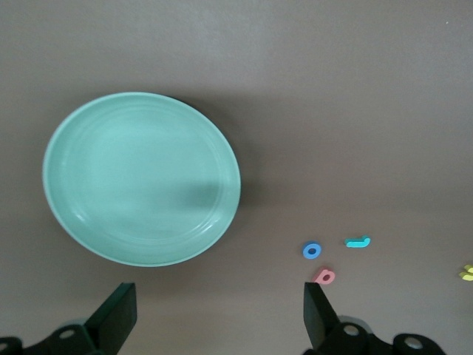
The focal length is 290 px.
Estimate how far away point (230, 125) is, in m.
0.311
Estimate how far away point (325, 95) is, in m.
0.311
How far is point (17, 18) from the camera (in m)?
0.251
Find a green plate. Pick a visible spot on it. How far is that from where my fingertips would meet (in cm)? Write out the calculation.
Where the fingertips would meet: pixel (220, 289), depth: about 16.4 cm
Green plate: pixel (142, 173), depth: about 31.5 cm
Forward = object depth - fingertip depth = 31.5 - 16.4 = 15.1 cm
Right of the fingertips: about -9.6 cm
Down from the fingertips: about -7.0 cm
Distance = sqrt(forward^2 + right^2 + down^2) = sqrt(15.1^2 + (-9.6)^2 + (-7.0)^2) = 19.2 cm
